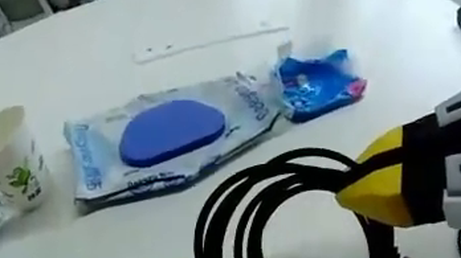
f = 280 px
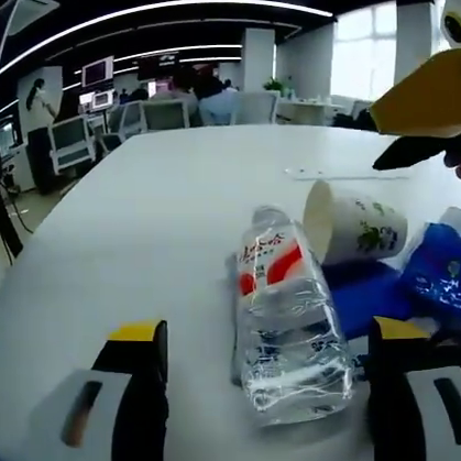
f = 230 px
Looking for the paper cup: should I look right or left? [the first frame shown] Left
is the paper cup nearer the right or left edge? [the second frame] Right
